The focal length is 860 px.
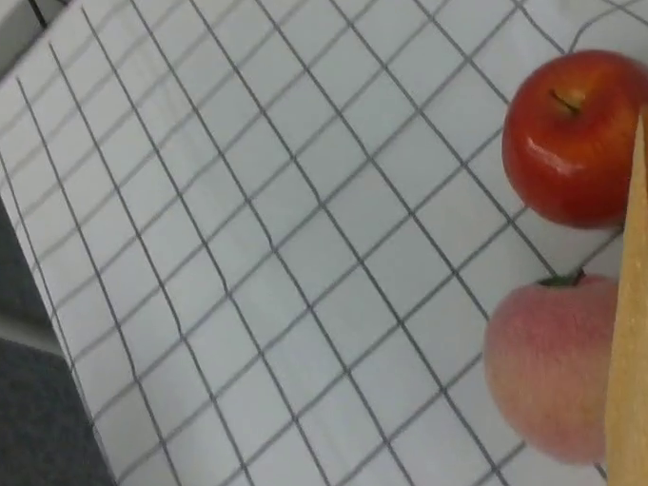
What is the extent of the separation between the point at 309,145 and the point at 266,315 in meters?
0.117

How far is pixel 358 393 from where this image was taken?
0.478 meters

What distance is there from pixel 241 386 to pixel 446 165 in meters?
0.182

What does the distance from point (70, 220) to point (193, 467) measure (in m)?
0.252

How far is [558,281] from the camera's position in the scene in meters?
0.368

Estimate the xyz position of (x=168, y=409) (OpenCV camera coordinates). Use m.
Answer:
(-0.098, 0.106, 0.558)

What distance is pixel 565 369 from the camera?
33.4 centimetres

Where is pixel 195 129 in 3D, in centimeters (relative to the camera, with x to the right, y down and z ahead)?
(-9.3, -8.2, 64.8)

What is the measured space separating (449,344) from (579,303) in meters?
0.120

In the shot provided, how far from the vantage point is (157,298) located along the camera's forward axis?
1.978ft

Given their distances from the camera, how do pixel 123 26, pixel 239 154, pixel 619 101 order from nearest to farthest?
pixel 619 101 → pixel 239 154 → pixel 123 26

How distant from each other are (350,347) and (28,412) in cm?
146.8

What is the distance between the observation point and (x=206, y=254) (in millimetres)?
591

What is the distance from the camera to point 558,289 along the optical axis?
1.185 ft

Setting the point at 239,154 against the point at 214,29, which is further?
the point at 214,29

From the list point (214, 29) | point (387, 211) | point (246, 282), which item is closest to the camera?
point (387, 211)

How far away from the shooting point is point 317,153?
56.8 cm

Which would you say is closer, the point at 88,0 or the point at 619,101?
the point at 619,101

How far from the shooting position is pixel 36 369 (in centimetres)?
183.4

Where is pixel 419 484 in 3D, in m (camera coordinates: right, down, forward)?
(0.048, 0.124, 0.435)

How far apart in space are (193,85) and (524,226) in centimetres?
31.4

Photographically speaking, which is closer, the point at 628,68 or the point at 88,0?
the point at 628,68

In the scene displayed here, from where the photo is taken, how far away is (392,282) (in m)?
0.495
